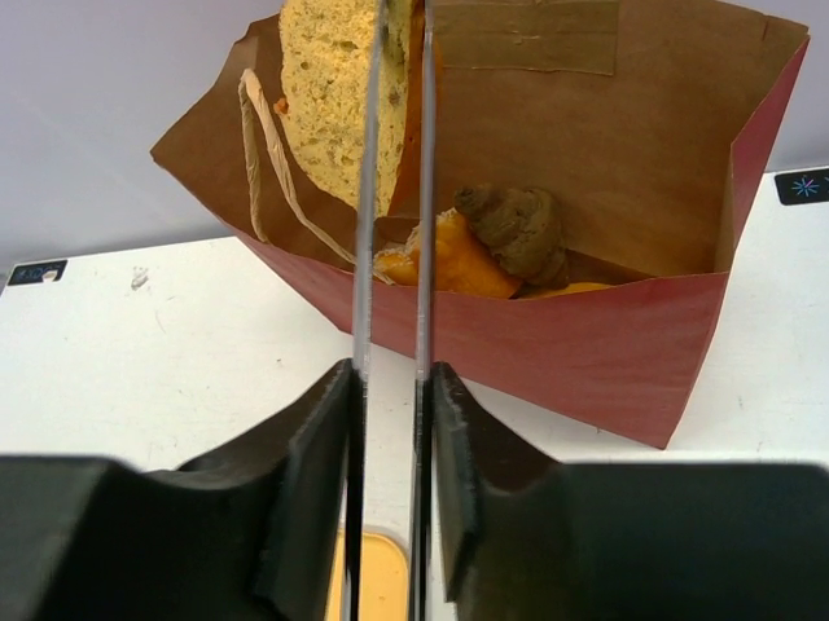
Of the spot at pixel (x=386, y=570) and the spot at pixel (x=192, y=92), the spot at pixel (x=386, y=570) is lower.
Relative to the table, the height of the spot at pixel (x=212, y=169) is 9 inches.
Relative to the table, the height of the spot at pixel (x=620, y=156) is 6 inches.
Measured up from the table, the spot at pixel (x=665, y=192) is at 6 inches.
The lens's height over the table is 17 inches.
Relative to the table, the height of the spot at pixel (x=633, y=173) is 6 inches.
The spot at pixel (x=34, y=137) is 8 inches above the table.
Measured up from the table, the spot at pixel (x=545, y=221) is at 5 inches.
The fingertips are 12 inches off the table.
